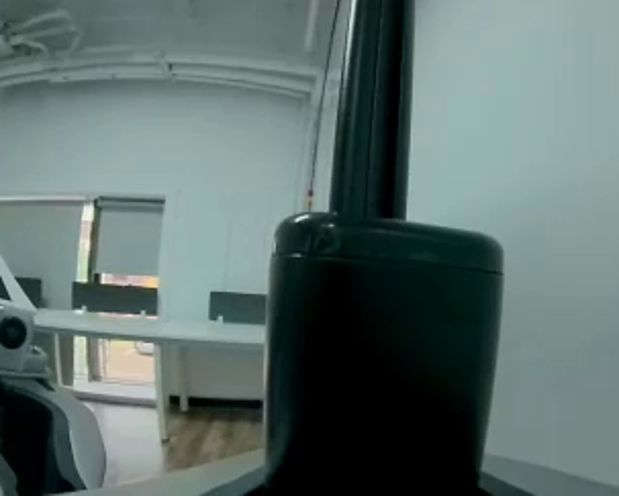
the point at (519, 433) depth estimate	47.2 centimetres
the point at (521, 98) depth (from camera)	61.6 centimetres
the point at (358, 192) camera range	7.4 centimetres
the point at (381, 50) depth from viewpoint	7.6 centimetres
